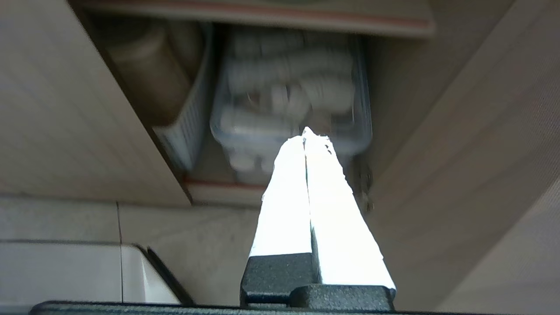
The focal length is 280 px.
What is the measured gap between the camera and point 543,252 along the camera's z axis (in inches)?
8.82

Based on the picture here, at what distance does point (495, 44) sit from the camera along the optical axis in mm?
269

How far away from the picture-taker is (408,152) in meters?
0.437

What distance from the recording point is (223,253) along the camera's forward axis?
0.706 meters

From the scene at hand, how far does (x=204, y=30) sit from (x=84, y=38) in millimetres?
437

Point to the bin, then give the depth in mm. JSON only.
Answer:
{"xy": [291, 96], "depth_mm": 578}

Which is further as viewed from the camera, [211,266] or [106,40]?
[211,266]

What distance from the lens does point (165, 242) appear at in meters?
0.713

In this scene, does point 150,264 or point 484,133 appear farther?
point 150,264

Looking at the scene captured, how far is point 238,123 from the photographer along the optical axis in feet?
1.745

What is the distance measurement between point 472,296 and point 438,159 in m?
0.159

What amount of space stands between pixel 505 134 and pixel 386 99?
0.936ft

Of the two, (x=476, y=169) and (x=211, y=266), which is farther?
(x=211, y=266)

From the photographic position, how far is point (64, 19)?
26.8cm

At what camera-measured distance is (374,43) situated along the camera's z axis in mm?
607

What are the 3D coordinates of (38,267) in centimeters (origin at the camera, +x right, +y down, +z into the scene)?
(-39.4, 17.5, 45.4)

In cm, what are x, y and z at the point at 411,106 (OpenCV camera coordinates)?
(20.4, -8.1, 43.6)

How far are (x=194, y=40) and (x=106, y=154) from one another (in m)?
0.313
